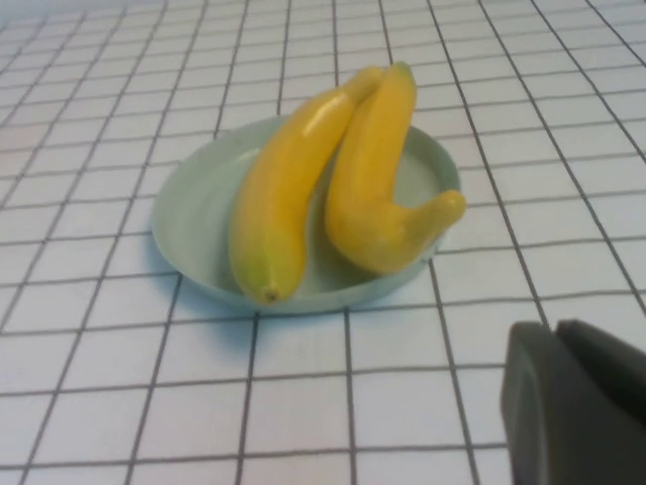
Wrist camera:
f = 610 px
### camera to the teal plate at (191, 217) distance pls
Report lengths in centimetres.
40.9

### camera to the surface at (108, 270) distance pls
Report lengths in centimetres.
38.5

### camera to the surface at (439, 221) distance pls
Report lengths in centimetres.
28.4

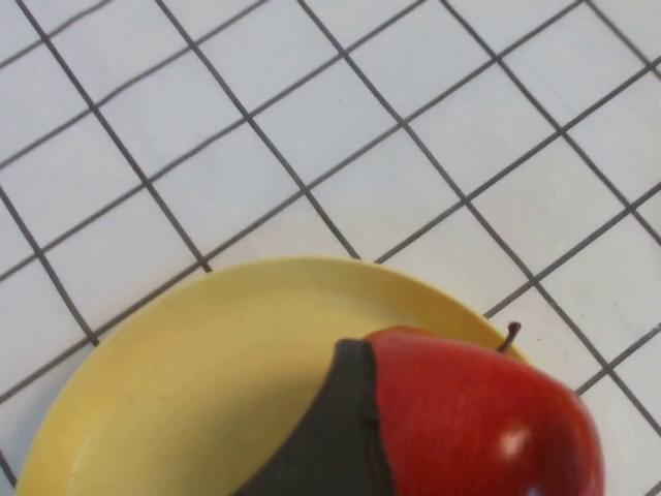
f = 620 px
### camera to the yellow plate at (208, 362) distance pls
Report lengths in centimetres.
22.5

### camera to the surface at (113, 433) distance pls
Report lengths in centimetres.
21.5

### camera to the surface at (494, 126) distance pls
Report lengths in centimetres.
25.1

